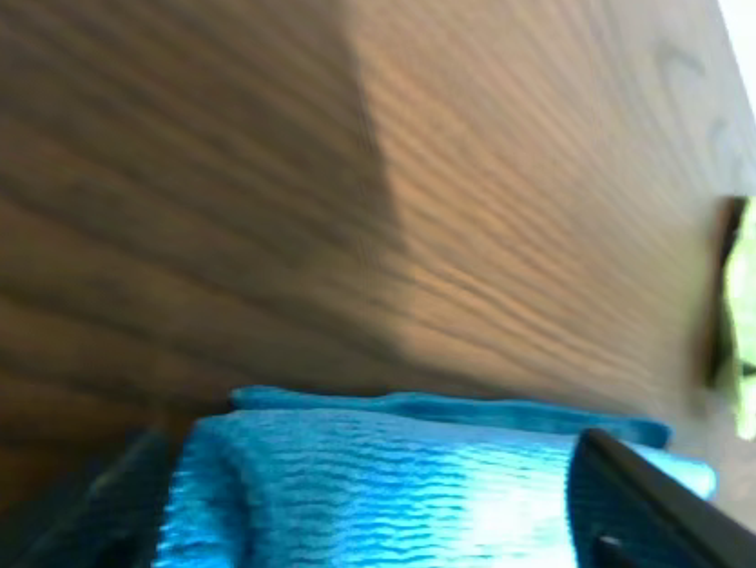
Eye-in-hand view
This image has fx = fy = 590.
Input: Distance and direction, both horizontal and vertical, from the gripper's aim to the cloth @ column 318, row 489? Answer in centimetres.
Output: left 0.6 cm, then down 0.2 cm
